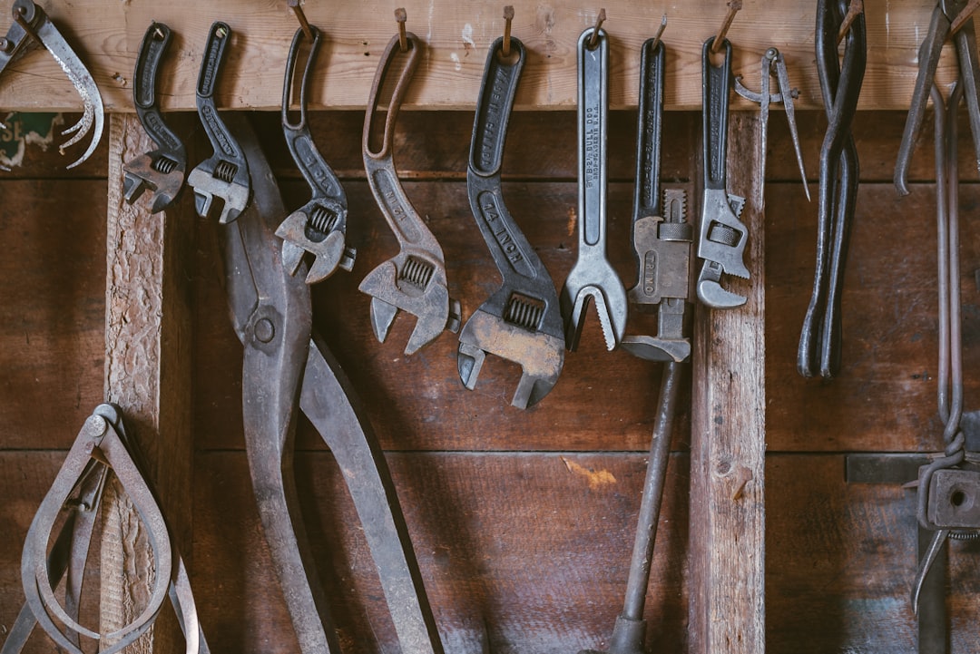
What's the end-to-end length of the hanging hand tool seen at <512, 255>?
297 mm
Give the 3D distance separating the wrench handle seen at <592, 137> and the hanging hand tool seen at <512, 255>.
117 mm
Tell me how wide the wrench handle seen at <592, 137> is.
23 mm
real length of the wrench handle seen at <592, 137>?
179 mm
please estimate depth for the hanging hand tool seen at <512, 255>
871 mm
